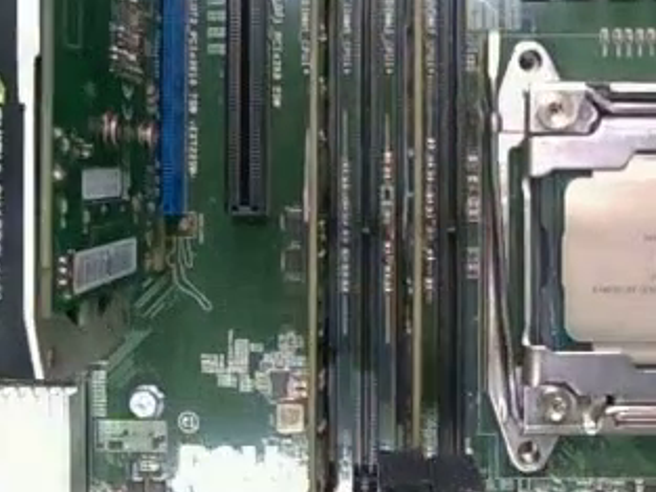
How far is point <141, 107> from me, looking through this camera? Answer in a sentence.
The camera sees point <141, 107> at a depth of 17.7 centimetres.

Given point <334, 386> and point <82, 181>, return the one closer to the camera. Answer in a sentence.
Comparing point <334, 386> and point <82, 181>, the smaller distance from the camera belongs to point <82, 181>.

What's the length of the vector from point <250, 235> to point <334, 386>? Answer in a sentence.
The actual distance between point <250, 235> and point <334, 386> is close to 4.1 centimetres.

What is the distance between the camera and point <550, 373>? Answer in a sentence.
In camera coordinates, point <550, 373> has a depth of 19.7 centimetres.

